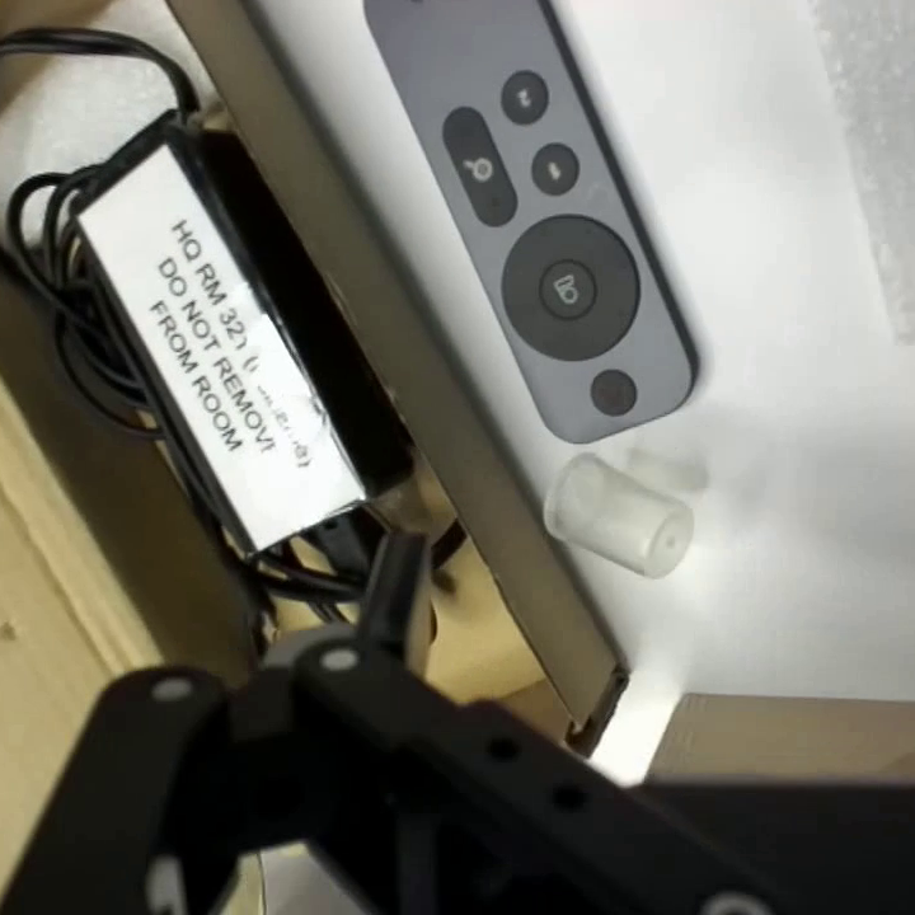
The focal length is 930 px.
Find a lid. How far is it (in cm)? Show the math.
Pixel: (618, 514)
Edges: (552, 487), (686, 549)
Size in pixels = √((686 − 552)² + (549 − 487)²) = 148 px
Physical size ≈ 4.3 cm
Depth = focal length × physical size / size in pixels = 930 × 4.3 / 148 = 27.0 cm
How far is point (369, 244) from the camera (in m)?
0.267
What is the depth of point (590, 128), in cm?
23.7
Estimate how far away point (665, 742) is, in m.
0.257
